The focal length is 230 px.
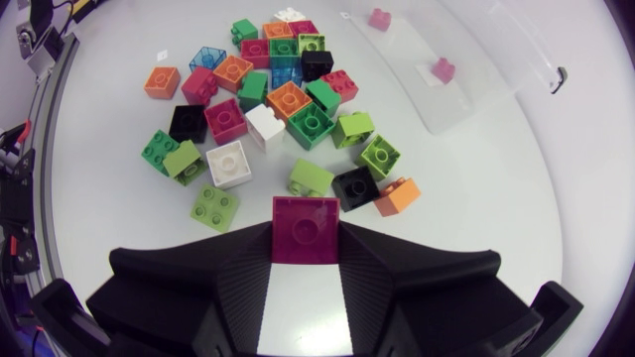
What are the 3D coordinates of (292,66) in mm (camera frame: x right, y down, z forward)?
(-18, -110, 230)

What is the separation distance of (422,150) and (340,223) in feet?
0.619

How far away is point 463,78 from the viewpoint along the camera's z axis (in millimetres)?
282

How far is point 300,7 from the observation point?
0.960 ft

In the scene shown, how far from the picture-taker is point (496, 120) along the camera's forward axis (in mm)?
294

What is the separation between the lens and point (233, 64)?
21.0 cm

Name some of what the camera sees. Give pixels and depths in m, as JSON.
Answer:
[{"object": "magenta brick", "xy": [306, 220], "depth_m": 0.103}]

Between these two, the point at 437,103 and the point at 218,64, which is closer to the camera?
the point at 218,64

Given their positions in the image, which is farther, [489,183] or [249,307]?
[489,183]

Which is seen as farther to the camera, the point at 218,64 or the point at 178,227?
the point at 218,64

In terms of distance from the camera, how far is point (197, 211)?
0.538 feet

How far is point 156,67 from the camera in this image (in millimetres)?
196

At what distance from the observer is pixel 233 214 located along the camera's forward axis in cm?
17.8

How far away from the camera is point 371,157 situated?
0.206 metres

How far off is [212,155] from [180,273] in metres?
0.155

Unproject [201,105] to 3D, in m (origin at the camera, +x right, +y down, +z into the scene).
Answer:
(-0.100, -0.058, 0.189)

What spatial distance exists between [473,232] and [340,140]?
0.676 feet

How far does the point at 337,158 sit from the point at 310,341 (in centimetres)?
17.8
